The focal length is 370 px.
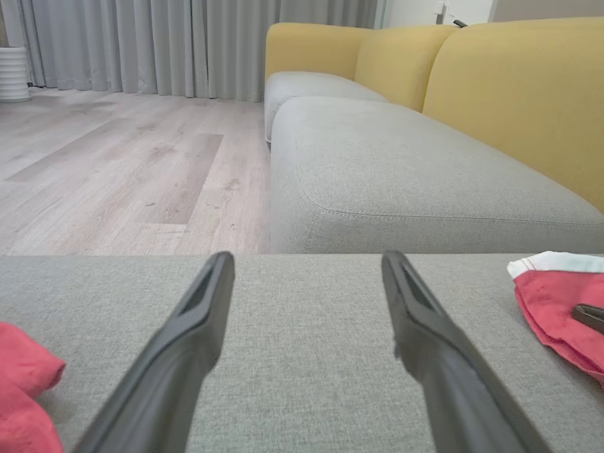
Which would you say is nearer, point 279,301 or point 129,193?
point 279,301

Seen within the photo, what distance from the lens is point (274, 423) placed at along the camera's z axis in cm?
17.7

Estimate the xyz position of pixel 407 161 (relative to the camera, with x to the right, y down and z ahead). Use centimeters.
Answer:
(19.4, -11.9, 67.9)

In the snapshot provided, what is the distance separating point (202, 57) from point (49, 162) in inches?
82.60

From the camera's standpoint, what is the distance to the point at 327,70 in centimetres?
263.6

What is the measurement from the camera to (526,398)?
0.648 ft

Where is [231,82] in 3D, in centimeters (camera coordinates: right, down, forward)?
(-63.3, -129.9, 337.4)

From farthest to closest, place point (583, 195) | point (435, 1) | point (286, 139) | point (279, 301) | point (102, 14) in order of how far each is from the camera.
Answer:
1. point (102, 14)
2. point (435, 1)
3. point (286, 139)
4. point (583, 195)
5. point (279, 301)

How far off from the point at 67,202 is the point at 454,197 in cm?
120.8

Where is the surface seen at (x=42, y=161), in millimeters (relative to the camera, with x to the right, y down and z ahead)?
(-1101, -275, 1563)

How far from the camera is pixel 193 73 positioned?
330.6 cm

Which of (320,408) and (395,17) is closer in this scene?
(320,408)

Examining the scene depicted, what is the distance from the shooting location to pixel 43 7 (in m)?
2.956

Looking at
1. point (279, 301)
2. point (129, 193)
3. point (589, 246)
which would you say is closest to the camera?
point (279, 301)

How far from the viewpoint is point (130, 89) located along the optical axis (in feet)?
10.830

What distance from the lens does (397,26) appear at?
105.51 inches

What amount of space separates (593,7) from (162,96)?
3.035 meters

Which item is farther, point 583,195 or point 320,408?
point 583,195

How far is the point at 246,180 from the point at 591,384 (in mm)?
1435

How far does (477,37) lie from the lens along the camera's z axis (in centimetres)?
119.4

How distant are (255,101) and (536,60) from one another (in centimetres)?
277.8

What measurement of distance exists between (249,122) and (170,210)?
149.7cm

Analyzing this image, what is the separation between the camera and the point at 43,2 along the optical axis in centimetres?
294.3
